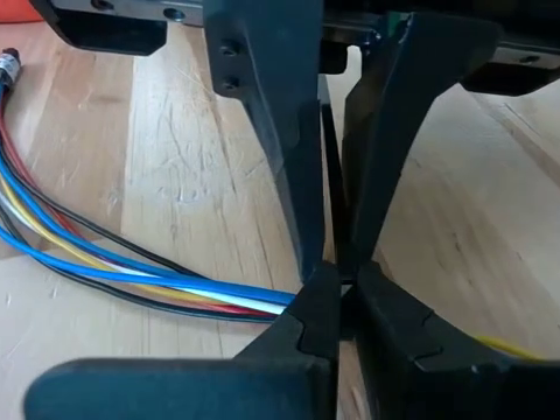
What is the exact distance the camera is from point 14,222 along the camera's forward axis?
15.0 cm

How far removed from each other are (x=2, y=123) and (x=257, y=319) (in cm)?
17.1

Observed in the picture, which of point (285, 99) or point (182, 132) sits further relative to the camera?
point (182, 132)

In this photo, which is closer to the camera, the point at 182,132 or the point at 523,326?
the point at 523,326

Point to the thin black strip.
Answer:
[330, 165]

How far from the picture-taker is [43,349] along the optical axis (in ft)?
0.375

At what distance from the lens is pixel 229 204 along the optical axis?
0.148 meters

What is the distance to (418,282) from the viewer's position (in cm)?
11.8

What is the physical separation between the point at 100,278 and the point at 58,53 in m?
0.185

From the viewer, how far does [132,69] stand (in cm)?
22.5

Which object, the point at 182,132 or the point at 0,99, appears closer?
the point at 182,132

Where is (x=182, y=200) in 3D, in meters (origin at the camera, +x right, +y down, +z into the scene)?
(-0.038, -0.004, 0.151)

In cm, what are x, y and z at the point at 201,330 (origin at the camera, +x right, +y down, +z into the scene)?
(-2.3, 3.6, 11.4)

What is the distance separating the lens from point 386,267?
12.3 cm

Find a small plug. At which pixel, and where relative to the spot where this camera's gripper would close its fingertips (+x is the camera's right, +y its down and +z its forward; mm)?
[8, 63], offset (-169, -102, 112)

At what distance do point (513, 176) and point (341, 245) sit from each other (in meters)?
0.088

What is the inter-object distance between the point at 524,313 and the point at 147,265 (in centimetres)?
12.1

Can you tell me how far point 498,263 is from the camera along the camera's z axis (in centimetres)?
12.1

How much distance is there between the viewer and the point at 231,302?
4.52 inches
